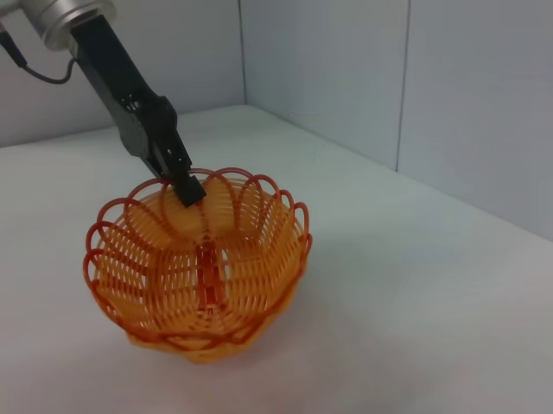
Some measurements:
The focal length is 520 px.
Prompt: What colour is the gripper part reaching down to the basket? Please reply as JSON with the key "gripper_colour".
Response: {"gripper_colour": "black"}

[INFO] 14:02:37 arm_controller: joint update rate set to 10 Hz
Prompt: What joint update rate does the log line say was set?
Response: 10 Hz

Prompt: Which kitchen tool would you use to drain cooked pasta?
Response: A colander

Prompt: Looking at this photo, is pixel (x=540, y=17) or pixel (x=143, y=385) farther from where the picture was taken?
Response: It's pixel (x=540, y=17).

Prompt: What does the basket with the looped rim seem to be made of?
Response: It seems to be made of plastic.

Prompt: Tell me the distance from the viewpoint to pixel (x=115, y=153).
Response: 0.714 meters or so.

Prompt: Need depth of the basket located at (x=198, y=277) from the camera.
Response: I'd estimate 0.376 meters.

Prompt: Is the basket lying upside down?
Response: No, its open side is facing up.

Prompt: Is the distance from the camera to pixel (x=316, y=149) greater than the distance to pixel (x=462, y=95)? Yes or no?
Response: yes

